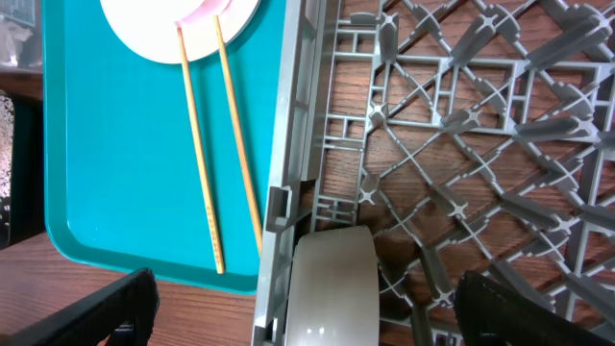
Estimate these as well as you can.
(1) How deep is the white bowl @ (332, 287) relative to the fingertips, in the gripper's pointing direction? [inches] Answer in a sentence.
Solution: The forward distance from the fingertips along the approach axis to the white bowl @ (332, 287) is 2.2 inches.
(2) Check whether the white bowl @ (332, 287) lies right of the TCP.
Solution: yes
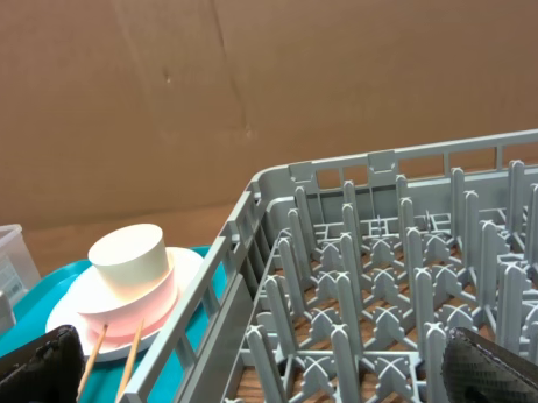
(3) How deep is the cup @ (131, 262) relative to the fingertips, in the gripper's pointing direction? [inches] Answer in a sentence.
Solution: The forward distance from the fingertips along the approach axis to the cup @ (131, 262) is 9.1 inches.
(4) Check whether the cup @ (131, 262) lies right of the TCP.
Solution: no
